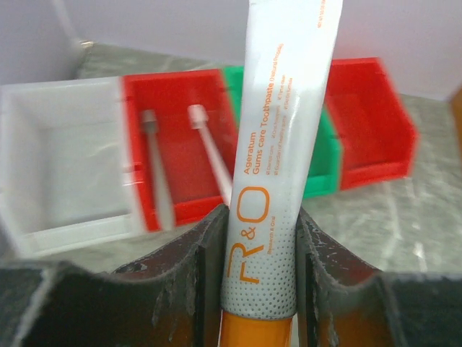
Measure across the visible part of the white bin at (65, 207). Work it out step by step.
True size ≈ 18.3 cm
Opposite edges: (46, 82), (73, 248)
Size in pixels = sqrt((73 - 46)^2 + (248 - 82)^2) = 168 px
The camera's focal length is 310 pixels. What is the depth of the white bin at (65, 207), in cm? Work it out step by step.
Distance from the camera = focal length * true size / size in pixels = 310 * 18.3 / 168 = 33.8 cm
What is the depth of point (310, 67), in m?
0.12
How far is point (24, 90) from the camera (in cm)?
33.2
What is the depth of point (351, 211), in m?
0.44
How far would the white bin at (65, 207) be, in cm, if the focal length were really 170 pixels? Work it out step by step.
Distance from the camera = focal length * true size / size in pixels = 170 * 18.3 / 168 = 18.5 cm
